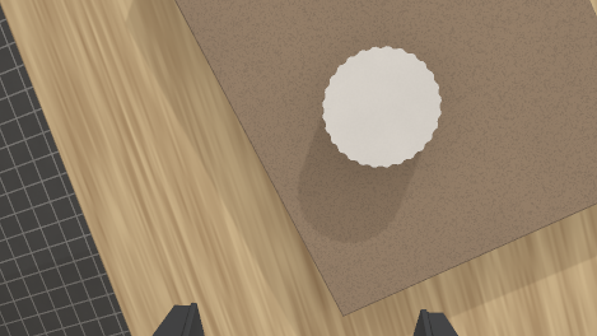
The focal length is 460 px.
The side offset from the fingertips to the box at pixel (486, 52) works out to 7 cm to the right.
Among the spot at pixel (84, 119) and the cap, the end effector's fingertips are closer to the cap.
Measured from the fingertips, the spot at pixel (191, 199) is 14 cm away.
Along the tool axis, the box sits beyond the tool tip by 12 cm.
